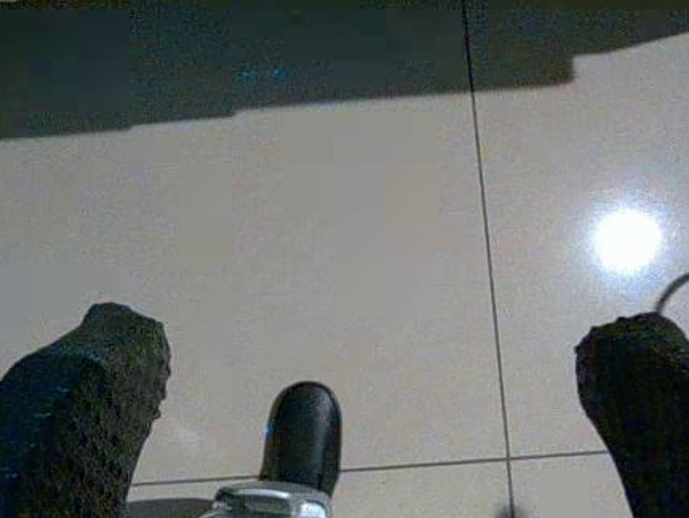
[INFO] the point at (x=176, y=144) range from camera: 27.0 in.
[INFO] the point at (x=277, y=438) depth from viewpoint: 24.6 in.
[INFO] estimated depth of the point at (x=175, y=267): 26.2 in.
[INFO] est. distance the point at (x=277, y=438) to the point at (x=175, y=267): 8.1 in.
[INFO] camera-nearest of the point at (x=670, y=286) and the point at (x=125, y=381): The point at (x=125, y=381).
